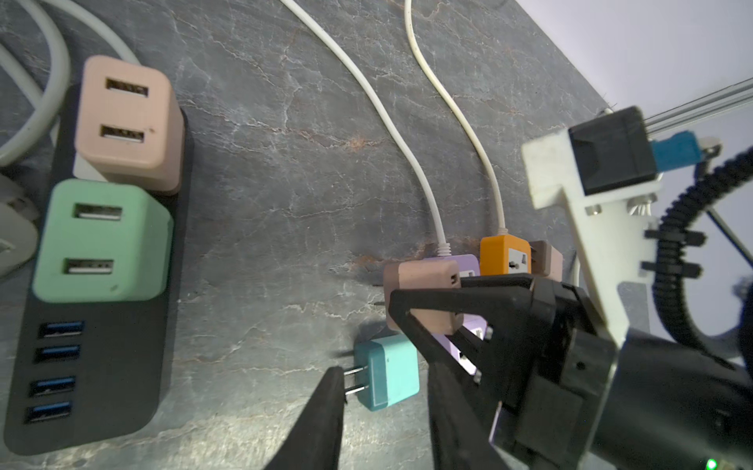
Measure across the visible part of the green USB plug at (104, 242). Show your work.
True span ≈ 3.9 cm
Opposite edges: (97, 301), (112, 183)
Apparent span = √((112 − 97)² + (301 − 183)²) = 119 px
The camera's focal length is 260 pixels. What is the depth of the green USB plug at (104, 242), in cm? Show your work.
Distance = focal length × true span / apparent span = 260 × 3.9 / 119 = 8.5 cm
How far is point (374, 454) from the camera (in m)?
0.210
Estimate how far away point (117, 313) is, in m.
0.126
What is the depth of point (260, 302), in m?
0.184
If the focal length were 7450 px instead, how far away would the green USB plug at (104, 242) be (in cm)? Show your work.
Distance = focal length × true span / apparent span = 7450 × 3.9 / 119 = 244.2 cm
